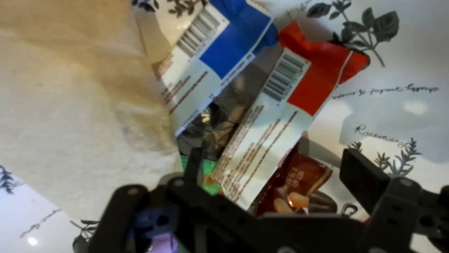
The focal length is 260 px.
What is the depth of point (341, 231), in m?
0.09
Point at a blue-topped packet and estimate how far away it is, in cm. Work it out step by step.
Position in the image: (231, 30)
Edge pixels: (184, 33), (230, 81)
Apparent span = √((230 − 184)² + (81 − 33)²) = 66 px
Physical span ≈ 3.7 cm
Distance from the camera = focal length × physical span ÷ apparent span = 260 × 3.7 ÷ 66 = 14.6 cm
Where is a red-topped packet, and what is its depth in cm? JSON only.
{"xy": [317, 65], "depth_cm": 14.1}
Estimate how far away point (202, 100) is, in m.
0.15
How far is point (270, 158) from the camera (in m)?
0.16
